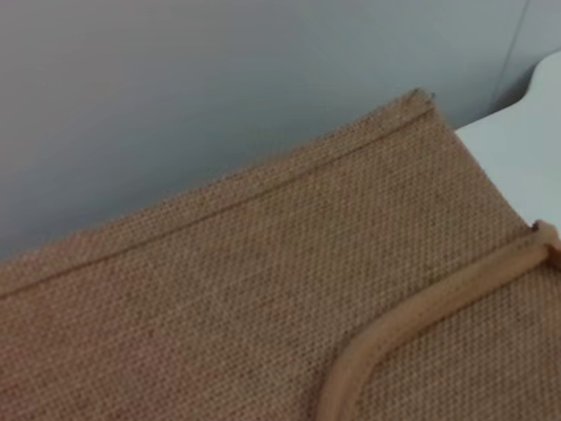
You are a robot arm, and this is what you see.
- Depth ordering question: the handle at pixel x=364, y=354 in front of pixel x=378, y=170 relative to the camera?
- Yes.
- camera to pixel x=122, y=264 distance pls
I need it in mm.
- 298 mm, roughly.
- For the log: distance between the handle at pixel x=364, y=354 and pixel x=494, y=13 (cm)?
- Just about 23.7 cm.
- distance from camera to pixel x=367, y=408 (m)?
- 0.277 m, roughly.
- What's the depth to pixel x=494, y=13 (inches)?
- Pixel x=494, y=13 sits about 17.3 in away.
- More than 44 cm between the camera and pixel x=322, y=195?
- No.
